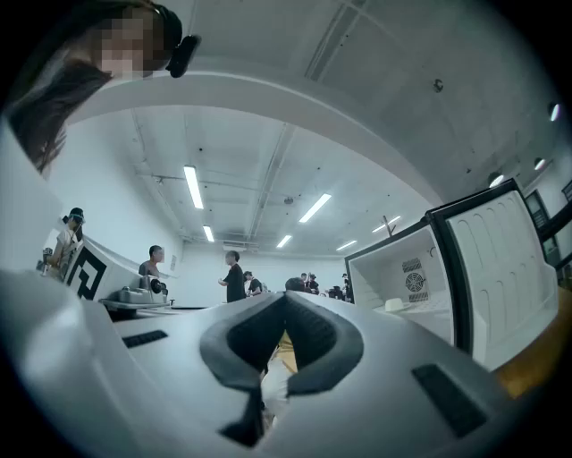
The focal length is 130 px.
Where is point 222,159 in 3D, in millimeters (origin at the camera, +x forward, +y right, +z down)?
(2318, -1261, -1317)

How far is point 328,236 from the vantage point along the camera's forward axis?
5.468m

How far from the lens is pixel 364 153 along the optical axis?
1.033 m

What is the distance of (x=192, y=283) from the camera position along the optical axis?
4144 mm

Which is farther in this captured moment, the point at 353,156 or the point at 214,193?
the point at 214,193

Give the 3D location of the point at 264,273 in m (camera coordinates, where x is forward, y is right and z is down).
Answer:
(4.920, -0.865, 1.741)

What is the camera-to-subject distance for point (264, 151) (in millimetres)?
2287

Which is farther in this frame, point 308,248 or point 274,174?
point 308,248

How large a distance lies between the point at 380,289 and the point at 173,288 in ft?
19.593

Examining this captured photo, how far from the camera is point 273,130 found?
76.12 inches

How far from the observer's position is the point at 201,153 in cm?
211.3

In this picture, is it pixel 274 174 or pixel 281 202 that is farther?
pixel 281 202

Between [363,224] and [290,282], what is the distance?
4.991m

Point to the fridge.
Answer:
(420, 286)

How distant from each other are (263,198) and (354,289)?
10.455 ft

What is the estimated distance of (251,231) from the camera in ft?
15.690

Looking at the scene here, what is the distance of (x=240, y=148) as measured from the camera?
7.152 ft

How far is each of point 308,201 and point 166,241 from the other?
15.561 ft
